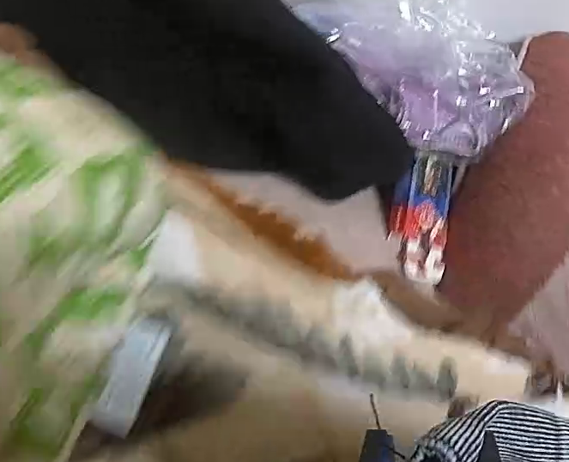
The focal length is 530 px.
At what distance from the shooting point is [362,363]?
34.1cm

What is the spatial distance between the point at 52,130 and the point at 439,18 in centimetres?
40.7

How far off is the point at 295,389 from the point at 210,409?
0.193 ft

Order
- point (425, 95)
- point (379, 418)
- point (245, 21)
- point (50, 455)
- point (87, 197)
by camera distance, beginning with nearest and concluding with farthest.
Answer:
point (87, 197)
point (50, 455)
point (379, 418)
point (245, 21)
point (425, 95)

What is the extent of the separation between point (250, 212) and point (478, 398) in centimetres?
21.7

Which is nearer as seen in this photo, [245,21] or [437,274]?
[245,21]

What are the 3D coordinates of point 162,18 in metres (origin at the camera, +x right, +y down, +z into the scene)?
(-0.104, -0.167, 0.388)

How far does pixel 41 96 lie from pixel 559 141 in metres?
0.410

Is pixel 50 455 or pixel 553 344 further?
pixel 553 344

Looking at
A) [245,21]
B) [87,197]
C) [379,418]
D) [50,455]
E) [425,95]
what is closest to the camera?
[87,197]

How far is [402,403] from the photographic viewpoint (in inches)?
13.45

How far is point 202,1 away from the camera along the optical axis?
39.2 cm

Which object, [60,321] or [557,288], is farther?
[557,288]

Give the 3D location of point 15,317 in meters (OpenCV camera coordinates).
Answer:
(-0.084, 0.022, 0.146)

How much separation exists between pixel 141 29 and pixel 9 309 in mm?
298

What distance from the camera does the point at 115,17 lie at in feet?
1.248

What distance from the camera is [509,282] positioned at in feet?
1.434

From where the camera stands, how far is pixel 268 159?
38.2 cm

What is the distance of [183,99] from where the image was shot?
0.372 metres

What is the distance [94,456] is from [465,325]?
29.8cm

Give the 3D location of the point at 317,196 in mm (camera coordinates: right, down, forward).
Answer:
(26, -27, 414)

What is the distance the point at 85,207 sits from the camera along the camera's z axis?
0.568 feet

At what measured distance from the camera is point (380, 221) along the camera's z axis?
17.58 inches
